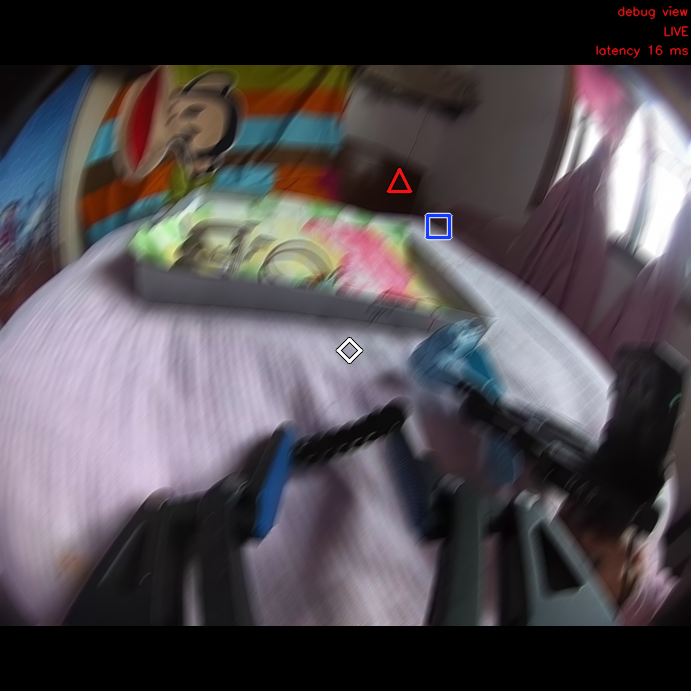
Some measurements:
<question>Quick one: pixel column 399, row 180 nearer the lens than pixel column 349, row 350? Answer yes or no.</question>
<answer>No.</answer>
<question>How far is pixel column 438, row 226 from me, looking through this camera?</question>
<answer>143.4 cm.</answer>
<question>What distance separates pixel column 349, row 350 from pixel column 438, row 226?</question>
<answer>164.3 cm.</answer>
